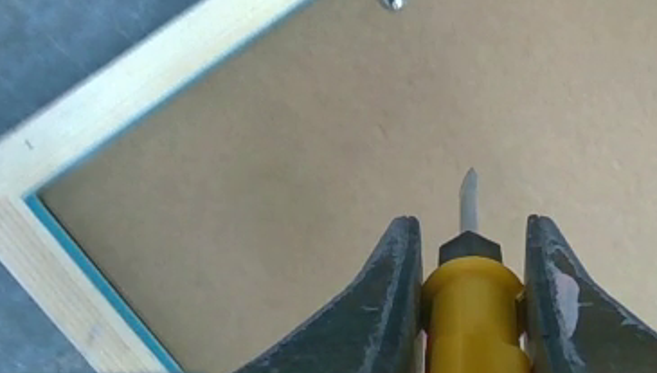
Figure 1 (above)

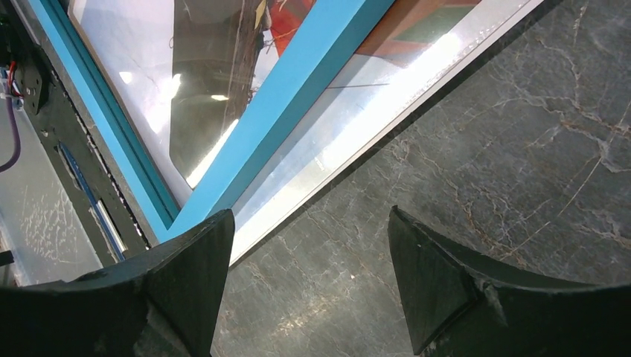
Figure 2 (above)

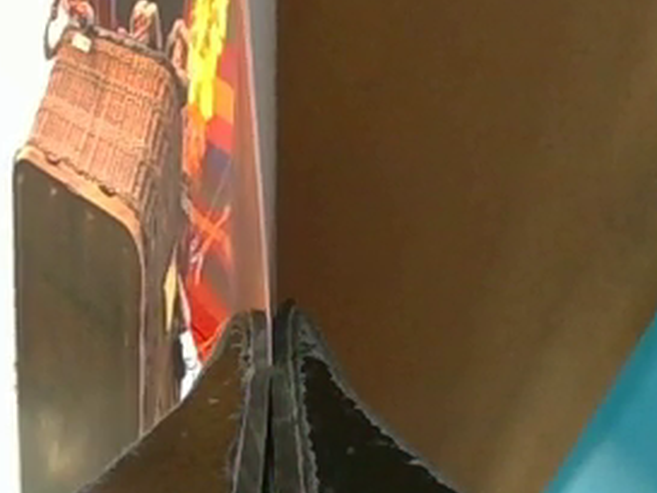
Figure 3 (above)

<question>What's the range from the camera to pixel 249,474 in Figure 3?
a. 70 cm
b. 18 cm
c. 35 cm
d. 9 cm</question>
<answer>d</answer>
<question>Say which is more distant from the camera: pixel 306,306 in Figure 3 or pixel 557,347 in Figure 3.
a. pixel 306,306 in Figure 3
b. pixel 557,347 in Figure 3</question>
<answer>a</answer>
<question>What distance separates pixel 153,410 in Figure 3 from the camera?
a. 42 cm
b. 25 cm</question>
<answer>b</answer>
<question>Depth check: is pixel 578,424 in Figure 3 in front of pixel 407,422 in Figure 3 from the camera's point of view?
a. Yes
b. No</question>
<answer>a</answer>
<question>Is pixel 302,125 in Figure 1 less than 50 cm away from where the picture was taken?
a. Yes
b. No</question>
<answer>a</answer>
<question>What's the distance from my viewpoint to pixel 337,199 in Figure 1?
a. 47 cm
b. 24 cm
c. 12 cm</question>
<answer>b</answer>
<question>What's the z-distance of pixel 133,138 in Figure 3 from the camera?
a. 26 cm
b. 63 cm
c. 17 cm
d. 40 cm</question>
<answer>a</answer>
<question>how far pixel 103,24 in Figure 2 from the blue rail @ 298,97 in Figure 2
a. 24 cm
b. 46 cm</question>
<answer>a</answer>
